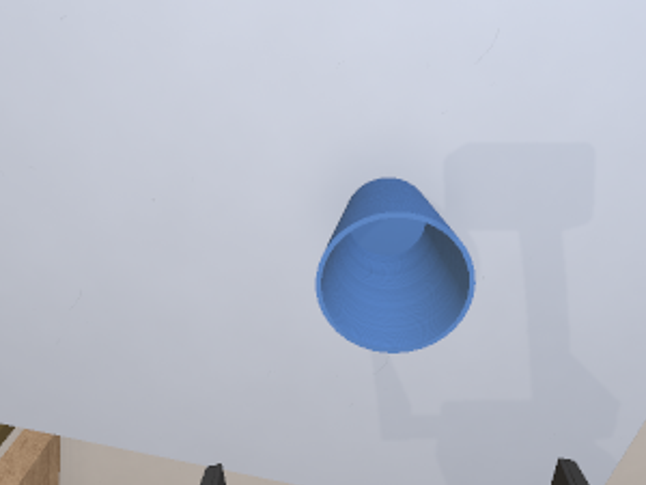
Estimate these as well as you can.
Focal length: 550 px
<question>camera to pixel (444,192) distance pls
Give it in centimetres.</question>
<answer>37.6 cm</answer>
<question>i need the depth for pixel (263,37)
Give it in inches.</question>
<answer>13.6 in</answer>
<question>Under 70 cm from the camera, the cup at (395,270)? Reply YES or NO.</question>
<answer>YES</answer>
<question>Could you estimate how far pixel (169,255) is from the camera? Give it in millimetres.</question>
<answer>409 mm</answer>
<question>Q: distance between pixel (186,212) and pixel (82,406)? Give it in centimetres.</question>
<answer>21.0 cm</answer>
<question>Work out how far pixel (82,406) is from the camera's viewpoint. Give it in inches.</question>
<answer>18.5 in</answer>
